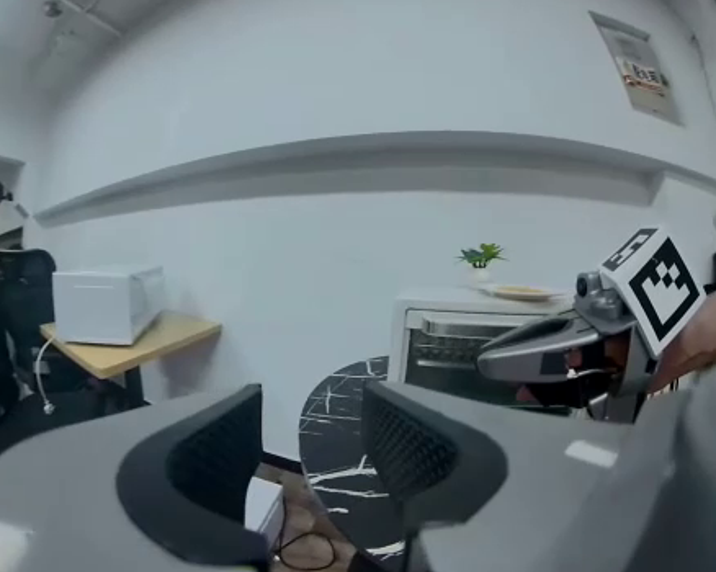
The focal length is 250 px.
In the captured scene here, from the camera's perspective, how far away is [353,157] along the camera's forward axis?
0.93 meters

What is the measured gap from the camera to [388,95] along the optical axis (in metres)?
0.74

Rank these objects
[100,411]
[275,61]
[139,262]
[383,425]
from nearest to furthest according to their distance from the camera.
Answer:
[383,425] → [100,411] → [275,61] → [139,262]

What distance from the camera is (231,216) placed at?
1.02 meters

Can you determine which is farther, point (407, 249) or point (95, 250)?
point (95, 250)

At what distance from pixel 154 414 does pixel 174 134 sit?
55.57 inches

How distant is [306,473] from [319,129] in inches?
38.05

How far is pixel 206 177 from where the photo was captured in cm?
102.6

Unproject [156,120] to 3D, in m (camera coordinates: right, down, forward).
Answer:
(-1.084, -0.918, 0.903)

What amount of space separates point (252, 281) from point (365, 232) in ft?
1.76

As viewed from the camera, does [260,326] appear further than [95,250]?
No

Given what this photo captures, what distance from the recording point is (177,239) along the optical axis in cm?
107.7

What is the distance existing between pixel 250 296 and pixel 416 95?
1.04 m

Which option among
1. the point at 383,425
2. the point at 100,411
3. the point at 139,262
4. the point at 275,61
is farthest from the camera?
the point at 139,262

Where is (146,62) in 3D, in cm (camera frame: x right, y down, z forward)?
(-138.7, -153.8, 90.4)

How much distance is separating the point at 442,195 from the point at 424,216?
0.11 metres

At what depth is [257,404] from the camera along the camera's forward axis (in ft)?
0.34

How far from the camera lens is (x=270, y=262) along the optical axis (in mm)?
1006

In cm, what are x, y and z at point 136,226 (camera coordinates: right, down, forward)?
(-135.1, -35.3, 112.4)

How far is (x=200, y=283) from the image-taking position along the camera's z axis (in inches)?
41.98

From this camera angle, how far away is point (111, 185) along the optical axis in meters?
0.98

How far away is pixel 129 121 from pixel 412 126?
1676 mm

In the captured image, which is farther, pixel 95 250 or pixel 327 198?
pixel 95 250
